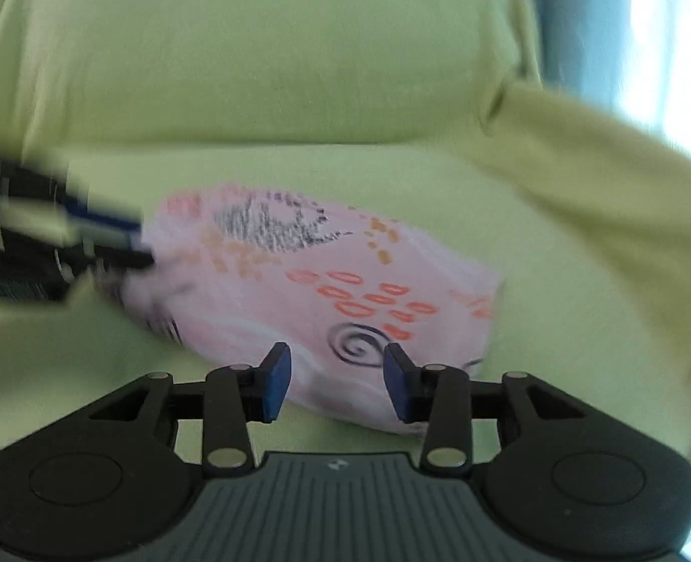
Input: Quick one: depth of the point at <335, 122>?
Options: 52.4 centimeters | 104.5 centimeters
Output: 52.4 centimeters
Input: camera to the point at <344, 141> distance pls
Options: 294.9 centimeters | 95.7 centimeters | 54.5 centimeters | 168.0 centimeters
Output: 54.5 centimeters
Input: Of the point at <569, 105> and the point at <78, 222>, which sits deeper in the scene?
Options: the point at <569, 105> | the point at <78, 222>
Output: the point at <569, 105>
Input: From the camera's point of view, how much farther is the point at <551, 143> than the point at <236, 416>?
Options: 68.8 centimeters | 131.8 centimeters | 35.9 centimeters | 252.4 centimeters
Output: 35.9 centimeters
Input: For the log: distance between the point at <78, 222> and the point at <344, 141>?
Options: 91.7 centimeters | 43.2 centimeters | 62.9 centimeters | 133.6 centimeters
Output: 43.2 centimeters
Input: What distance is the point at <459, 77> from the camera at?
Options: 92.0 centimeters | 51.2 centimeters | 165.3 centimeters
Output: 51.2 centimeters
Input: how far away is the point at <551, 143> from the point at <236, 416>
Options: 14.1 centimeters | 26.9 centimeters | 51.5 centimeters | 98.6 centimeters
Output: 51.5 centimeters
